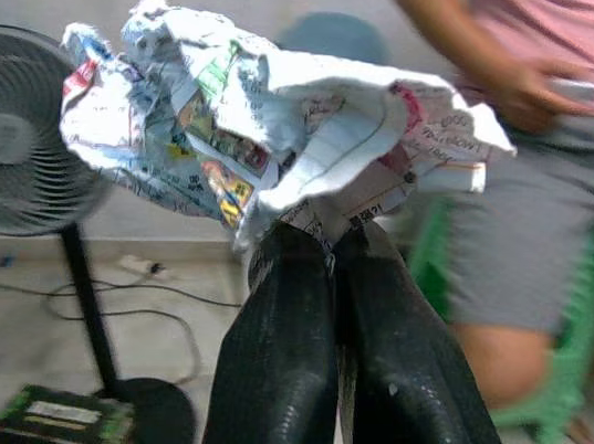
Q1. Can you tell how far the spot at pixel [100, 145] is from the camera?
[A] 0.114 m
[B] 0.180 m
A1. A

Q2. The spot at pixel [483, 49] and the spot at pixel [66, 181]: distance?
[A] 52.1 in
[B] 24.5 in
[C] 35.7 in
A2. B

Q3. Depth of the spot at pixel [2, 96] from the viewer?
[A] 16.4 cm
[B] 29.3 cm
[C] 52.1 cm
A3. C

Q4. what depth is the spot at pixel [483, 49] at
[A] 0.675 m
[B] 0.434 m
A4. A

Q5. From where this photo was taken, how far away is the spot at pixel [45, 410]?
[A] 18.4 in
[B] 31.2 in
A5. B

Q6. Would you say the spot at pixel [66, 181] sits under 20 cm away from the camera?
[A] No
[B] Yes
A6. A

